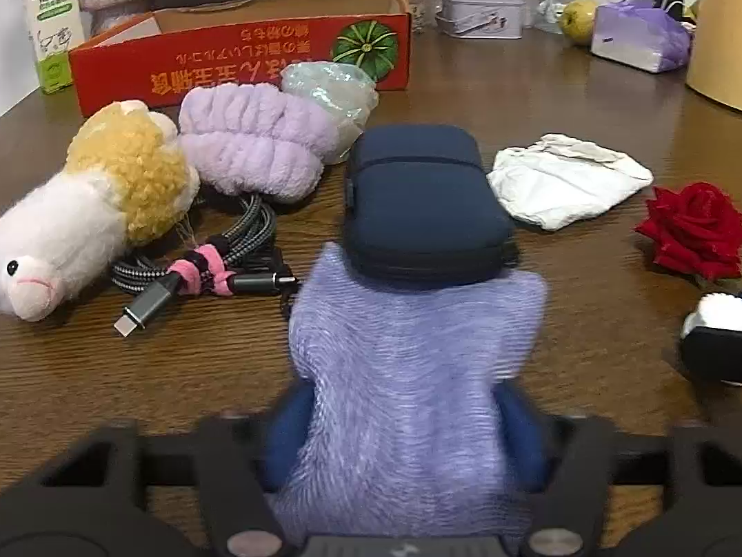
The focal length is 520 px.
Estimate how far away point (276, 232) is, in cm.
25.2
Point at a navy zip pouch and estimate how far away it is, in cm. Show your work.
Pixel: (427, 201)
Endpoints: (346, 207), (502, 207)
Span in pixels = 502 − 346 = 156 px
True span ≈ 6.8 cm
Distance = focal length × true span ÷ span in pixels = 520 × 6.8 ÷ 156 = 22.7 cm
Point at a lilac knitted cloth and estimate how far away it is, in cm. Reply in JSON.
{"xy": [409, 395], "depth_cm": 15.4}
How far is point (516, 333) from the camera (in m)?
0.18
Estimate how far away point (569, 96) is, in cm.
44.6
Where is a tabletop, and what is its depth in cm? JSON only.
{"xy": [65, 373], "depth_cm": 17.3}
